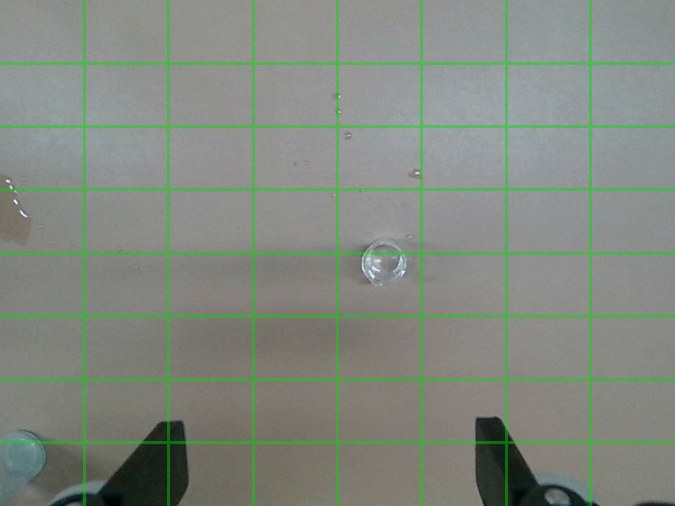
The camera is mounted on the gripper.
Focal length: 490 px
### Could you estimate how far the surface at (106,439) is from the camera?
about 70.7 cm

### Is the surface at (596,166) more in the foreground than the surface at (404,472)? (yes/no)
yes

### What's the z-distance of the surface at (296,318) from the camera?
about 64.4 cm

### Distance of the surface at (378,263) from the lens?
about 61.9 cm

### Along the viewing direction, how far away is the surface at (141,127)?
about 63.3 cm

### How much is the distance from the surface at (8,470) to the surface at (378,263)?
about 55.3 cm

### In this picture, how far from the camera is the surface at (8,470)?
about 66.5 cm

